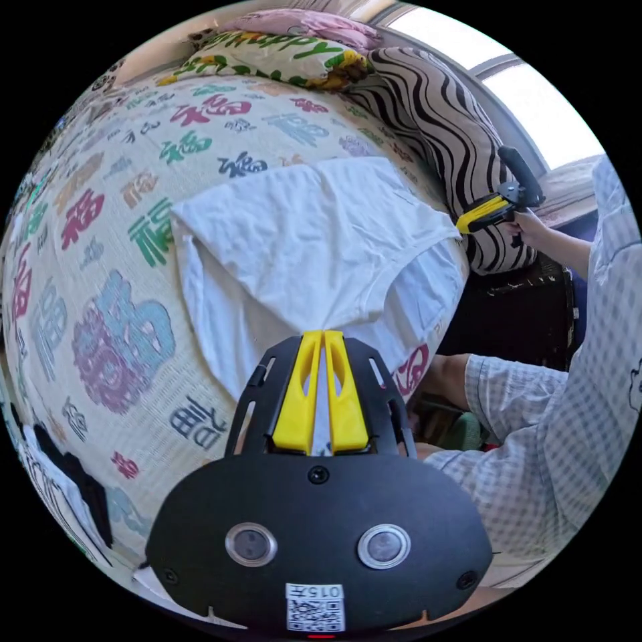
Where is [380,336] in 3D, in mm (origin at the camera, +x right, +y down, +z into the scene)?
(88, 13, 284)

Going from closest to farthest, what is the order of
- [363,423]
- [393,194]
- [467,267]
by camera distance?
1. [363,423]
2. [393,194]
3. [467,267]

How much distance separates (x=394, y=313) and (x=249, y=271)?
231 mm

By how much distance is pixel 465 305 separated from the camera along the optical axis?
0.60 meters

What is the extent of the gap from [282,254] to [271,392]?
197 mm

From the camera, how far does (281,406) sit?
7.3cm

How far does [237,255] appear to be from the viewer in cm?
20.7

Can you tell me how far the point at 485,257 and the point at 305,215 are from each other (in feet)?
1.90

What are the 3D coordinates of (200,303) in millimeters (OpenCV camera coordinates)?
(-143, -28, 189)

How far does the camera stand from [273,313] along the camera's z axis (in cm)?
22.0

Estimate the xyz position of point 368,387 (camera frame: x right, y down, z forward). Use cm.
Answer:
(2.0, 2.7, 8.0)

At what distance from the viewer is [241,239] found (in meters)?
0.21

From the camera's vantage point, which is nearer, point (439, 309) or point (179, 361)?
point (179, 361)

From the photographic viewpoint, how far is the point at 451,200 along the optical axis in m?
0.44

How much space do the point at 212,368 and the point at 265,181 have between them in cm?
27.5

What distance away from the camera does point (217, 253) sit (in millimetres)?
196

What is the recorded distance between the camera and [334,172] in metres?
0.28

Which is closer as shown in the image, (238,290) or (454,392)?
(238,290)

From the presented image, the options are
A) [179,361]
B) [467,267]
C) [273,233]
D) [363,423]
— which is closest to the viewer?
[363,423]

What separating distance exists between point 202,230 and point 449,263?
52.0 centimetres

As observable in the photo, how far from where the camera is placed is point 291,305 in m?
0.22

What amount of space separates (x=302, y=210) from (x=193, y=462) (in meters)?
0.39

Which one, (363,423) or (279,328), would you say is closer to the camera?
(363,423)
